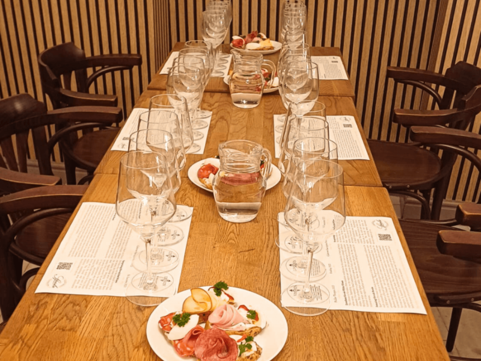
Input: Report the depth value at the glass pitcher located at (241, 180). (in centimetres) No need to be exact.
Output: 149 cm
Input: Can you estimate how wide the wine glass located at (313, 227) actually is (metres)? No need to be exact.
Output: 0.08 m
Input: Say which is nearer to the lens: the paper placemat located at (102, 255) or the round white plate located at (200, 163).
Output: the paper placemat
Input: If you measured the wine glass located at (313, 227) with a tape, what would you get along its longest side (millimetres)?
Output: 234 mm
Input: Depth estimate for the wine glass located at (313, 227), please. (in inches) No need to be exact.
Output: 50 in
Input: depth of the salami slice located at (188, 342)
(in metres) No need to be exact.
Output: 1.19 m
